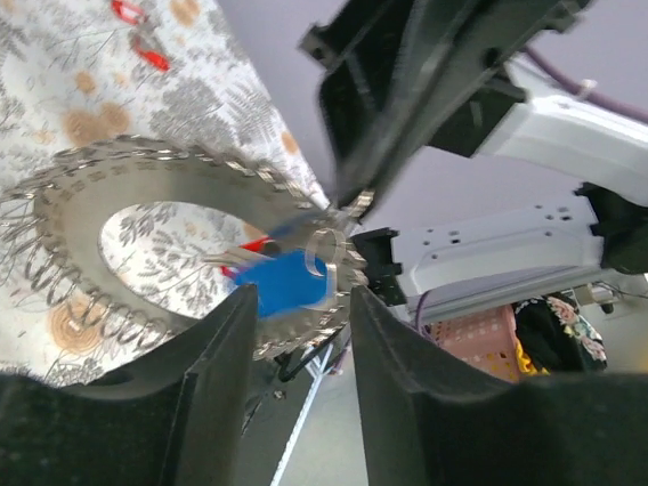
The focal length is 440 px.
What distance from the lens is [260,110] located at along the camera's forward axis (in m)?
0.668

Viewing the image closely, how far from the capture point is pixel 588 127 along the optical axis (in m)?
0.321

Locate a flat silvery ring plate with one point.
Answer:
[82,201]

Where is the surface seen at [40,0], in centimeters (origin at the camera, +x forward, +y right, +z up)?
(38.7, -25.7, 22.0)

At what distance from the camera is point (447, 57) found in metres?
0.164

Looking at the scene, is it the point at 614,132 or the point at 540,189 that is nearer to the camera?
the point at 614,132

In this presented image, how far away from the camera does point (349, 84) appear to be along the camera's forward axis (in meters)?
0.196

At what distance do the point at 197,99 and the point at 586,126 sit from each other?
42.0 centimetres

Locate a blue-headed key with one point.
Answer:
[281,282]

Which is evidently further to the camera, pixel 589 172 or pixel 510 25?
pixel 589 172

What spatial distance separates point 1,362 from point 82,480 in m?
0.294

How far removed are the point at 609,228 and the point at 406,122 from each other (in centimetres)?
34.2

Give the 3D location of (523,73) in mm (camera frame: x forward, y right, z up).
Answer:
(313, 141, 120)

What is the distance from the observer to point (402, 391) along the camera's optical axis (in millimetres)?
68

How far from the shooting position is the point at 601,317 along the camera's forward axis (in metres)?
1.037

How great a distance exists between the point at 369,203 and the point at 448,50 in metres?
0.066

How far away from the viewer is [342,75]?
0.644ft

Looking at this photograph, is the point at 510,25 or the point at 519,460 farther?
the point at 510,25

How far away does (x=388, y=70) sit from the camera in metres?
0.184
